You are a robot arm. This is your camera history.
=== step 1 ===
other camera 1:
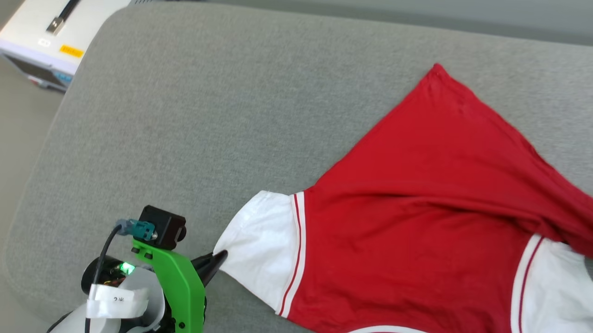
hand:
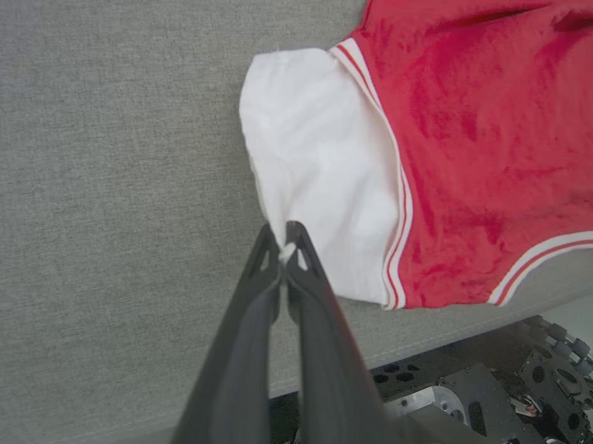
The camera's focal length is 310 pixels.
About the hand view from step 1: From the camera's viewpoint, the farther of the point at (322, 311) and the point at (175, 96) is the point at (175, 96).
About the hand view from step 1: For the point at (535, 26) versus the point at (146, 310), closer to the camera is the point at (146, 310).
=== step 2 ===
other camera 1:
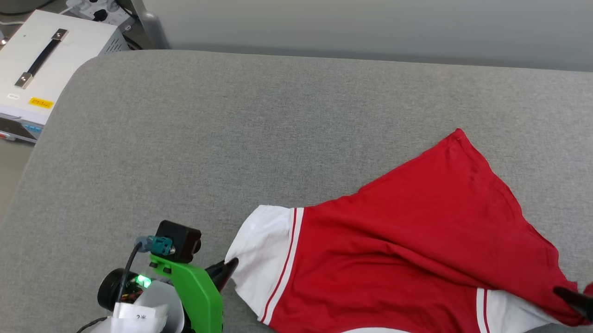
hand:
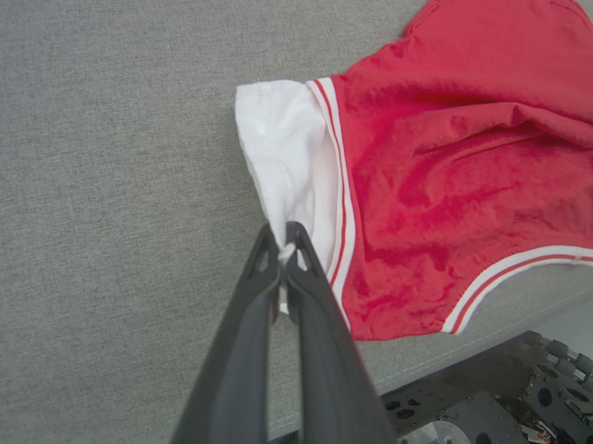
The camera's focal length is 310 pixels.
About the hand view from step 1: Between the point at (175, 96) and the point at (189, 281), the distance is 10.0 centimeters.
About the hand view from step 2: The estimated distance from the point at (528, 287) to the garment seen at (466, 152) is 12.0 centimeters.
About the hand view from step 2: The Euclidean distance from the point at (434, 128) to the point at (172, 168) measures 16.7 centimeters.
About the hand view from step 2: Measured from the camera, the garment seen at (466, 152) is 21.9 centimeters away.
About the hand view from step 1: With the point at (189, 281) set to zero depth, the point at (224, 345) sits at -9.9 centimeters.
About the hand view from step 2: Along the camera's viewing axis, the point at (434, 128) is 20.2 centimeters out.
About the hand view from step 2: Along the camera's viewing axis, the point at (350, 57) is 22.3 centimeters out.
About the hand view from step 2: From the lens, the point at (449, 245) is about 21.0 centimeters away.
